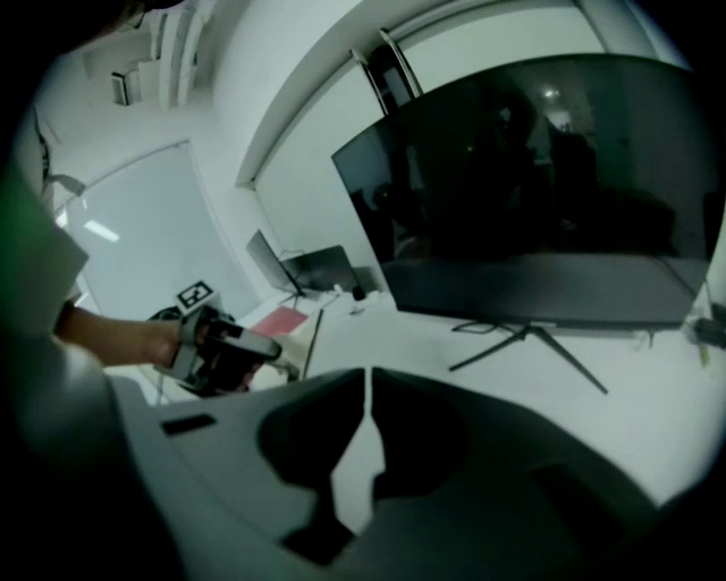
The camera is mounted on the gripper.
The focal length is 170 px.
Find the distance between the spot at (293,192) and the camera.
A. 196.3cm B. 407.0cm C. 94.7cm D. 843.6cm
C
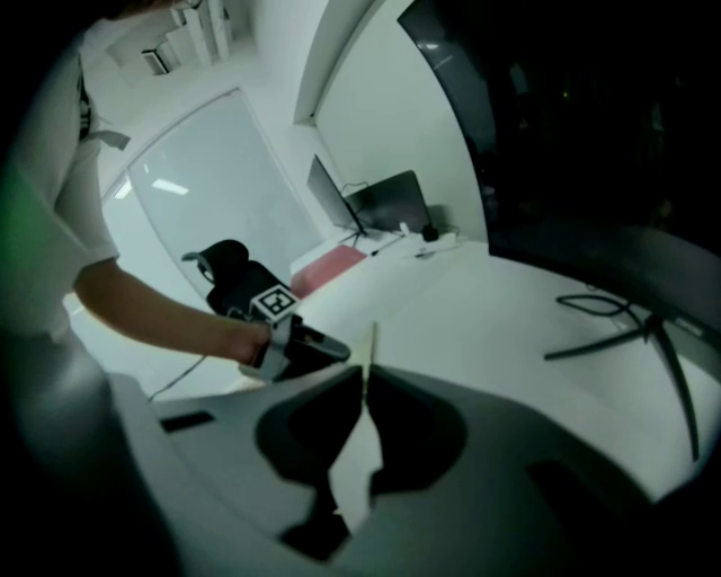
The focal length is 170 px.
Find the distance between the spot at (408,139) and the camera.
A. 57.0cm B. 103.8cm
A
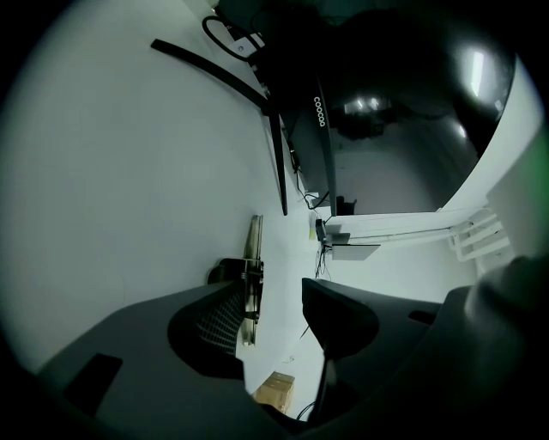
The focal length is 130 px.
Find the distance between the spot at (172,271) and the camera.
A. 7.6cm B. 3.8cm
A
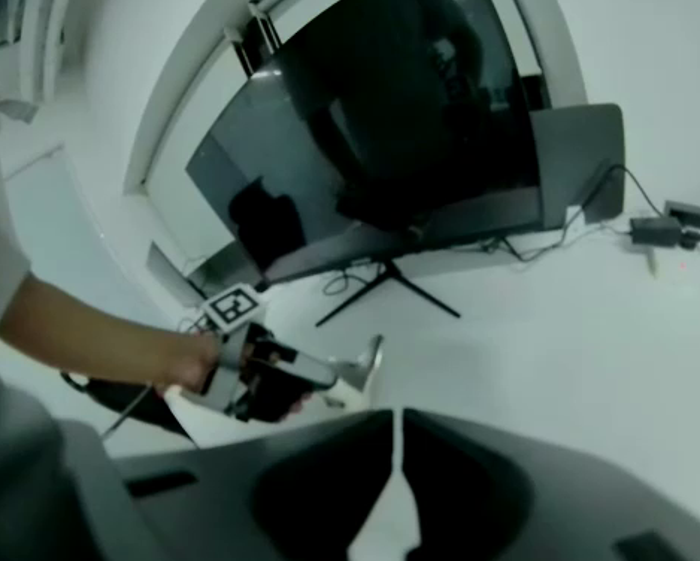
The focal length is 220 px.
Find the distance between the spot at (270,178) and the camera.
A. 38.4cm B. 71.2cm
A
